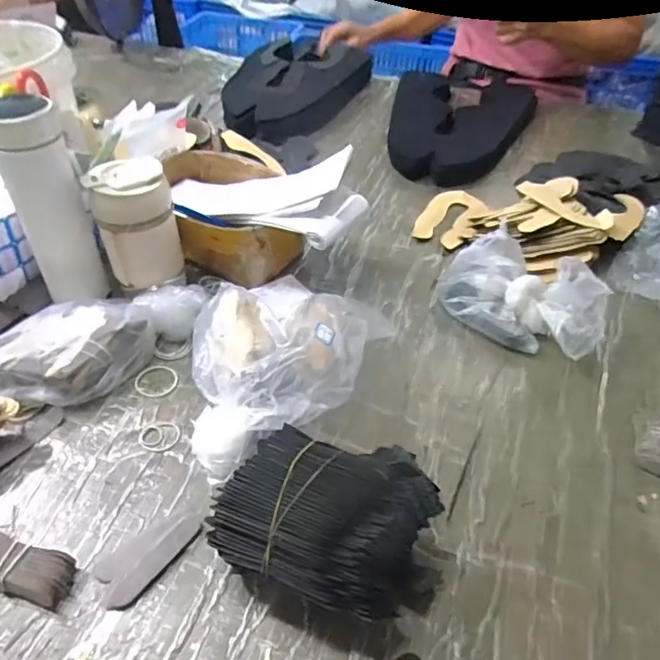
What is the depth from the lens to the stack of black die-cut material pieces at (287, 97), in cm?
101.2
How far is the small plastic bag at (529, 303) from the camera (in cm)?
59.5
